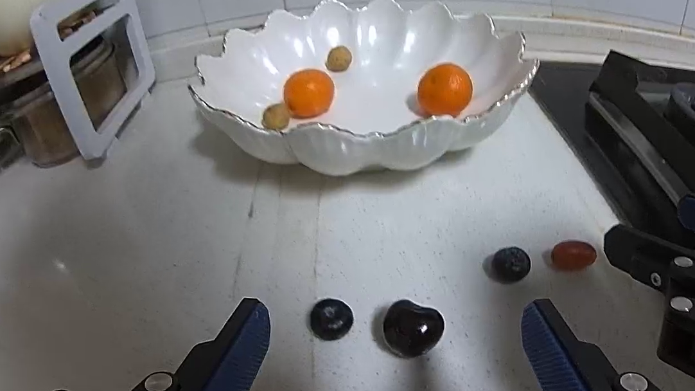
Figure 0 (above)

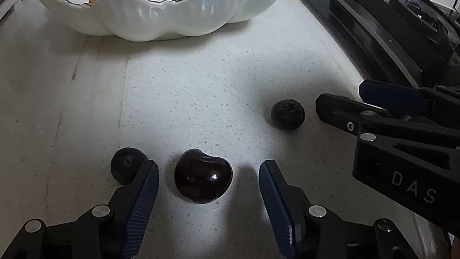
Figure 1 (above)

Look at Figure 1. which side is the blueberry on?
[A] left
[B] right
[A] left

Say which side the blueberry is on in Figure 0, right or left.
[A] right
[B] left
[A] right

